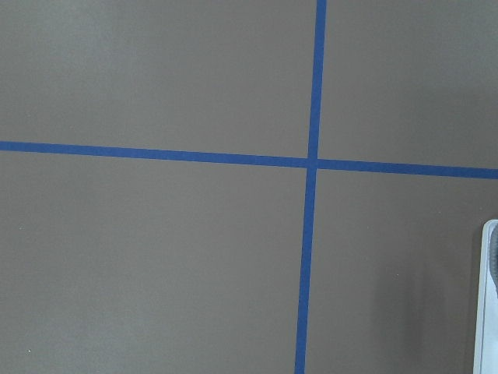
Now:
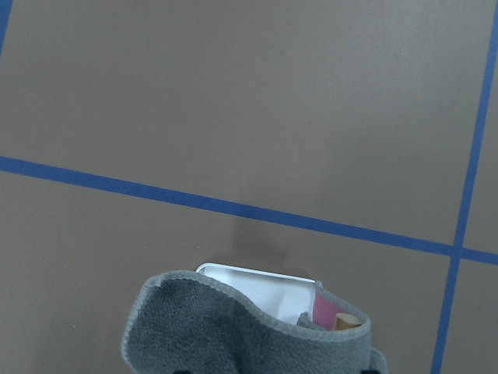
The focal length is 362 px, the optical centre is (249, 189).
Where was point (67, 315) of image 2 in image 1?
[391, 267]
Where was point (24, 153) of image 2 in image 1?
[346, 156]
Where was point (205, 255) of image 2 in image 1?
[486, 214]
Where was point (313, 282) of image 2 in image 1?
out of view
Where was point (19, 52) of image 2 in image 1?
[332, 87]
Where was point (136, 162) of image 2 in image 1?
[423, 150]
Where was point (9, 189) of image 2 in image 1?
[340, 183]
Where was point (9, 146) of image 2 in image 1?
[336, 153]
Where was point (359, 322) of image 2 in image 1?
out of view
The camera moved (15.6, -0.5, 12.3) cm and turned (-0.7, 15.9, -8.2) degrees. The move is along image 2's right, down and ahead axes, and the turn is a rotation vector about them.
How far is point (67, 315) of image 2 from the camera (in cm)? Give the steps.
In image 1: (391, 267)
Lens distortion: small
Corrected for the turn = (391, 267) rotated by (0.7, -15.9, 8.2) degrees = (273, 269)
Disparity in x = 273 − 67 = 206 px
Pixels from centre = 273 − 249 = 24 px
Depth = (focal length × move right − pixels from centre × move ahead) ÷ disparity = (362 × 15.6 − 24 × 12.3) ÷ 206 = (5647.2 − 295.2) ÷ 206 = 5352 ÷ 206 = 26.0 cm
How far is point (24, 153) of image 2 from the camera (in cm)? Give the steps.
In image 1: (346, 156)
Lens distortion: small
Corrected for the turn = (346, 156) rotated by (0.7, -15.9, 8.2) degrees = (248, 159)
Disparity in x = 248 − 24 = 224 px
Pixels from centre = 248 − 249 = -1 px
Depth = (focal length × move right − pixels from centre × move ahead) ÷ disparity = (362 × 15.6 − (-1) × 12.3) ÷ 224 = (5647.2 − (-12.3)) ÷ 224 = 5659.5 ÷ 224 = 25.3 cm
